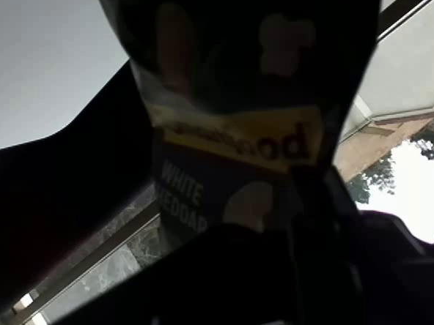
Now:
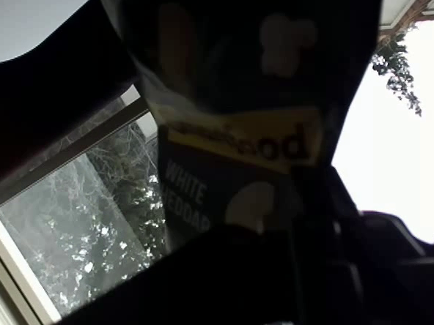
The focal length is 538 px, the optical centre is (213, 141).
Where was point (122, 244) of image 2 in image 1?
out of view
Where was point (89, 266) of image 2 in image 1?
out of view
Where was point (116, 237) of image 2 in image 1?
out of view
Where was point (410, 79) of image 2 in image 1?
out of view
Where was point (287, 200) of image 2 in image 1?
on the gripper
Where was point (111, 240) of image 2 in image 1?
out of view
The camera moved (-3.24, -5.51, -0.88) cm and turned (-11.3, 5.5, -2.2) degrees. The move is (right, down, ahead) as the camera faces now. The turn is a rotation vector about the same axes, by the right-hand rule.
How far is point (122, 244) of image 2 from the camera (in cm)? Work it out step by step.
Match in image 1: out of view, so can't triangulate
Estimated depth ≈ 239.6 cm
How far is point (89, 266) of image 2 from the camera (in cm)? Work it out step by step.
Match in image 1: out of view, so can't triangulate
Estimated depth ≈ 246.8 cm
